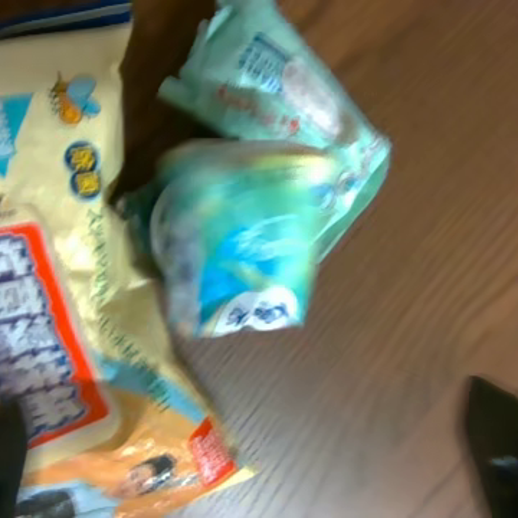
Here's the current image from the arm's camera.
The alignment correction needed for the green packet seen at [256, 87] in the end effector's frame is 0.3 in to the right and 2.2 in up.
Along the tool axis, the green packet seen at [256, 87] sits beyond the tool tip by 5.1 in.
